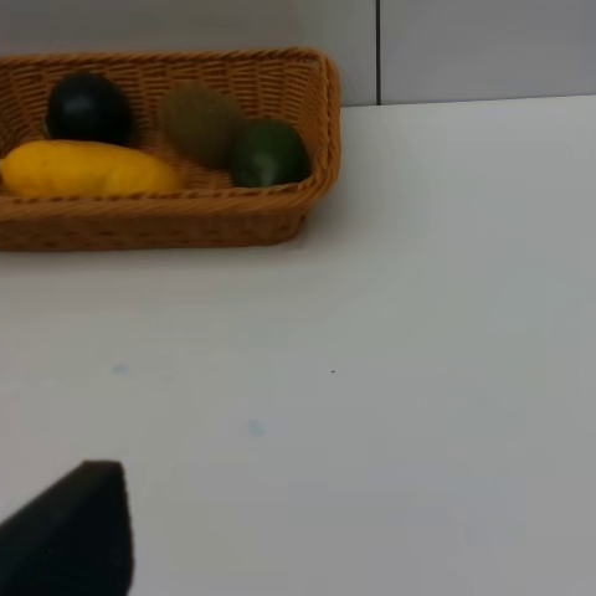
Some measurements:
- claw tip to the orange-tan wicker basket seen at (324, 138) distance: 40.2 centimetres
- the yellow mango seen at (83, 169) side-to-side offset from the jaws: 18.6 centimetres to the left
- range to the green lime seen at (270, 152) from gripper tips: 40.6 centimetres
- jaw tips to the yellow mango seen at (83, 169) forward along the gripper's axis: 38.6 centimetres
